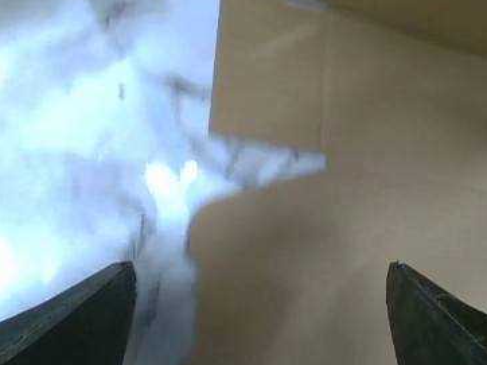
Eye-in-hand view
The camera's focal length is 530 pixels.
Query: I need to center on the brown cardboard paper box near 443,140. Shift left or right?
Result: right
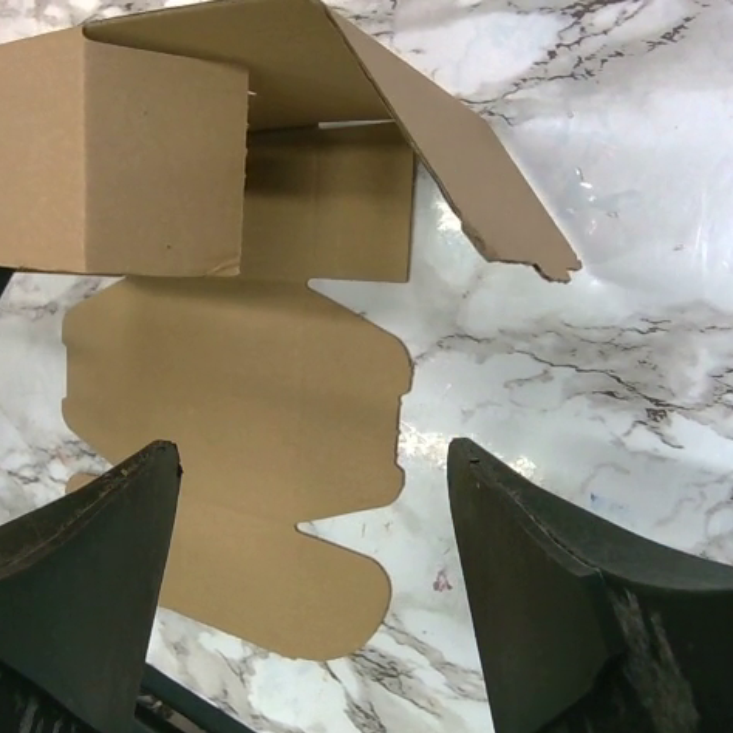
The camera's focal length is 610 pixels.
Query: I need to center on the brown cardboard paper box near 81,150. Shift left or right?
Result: left
